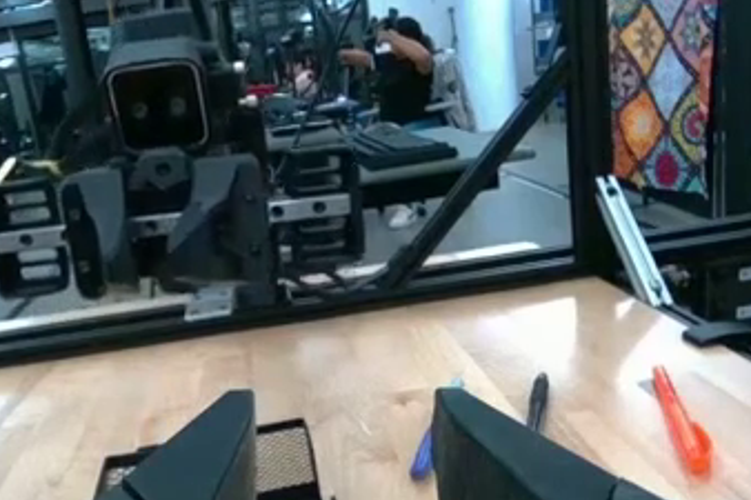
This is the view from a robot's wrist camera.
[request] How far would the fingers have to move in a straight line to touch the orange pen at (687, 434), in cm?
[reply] The distance separating the orange pen at (687, 434) from the fingertips is 41 cm.
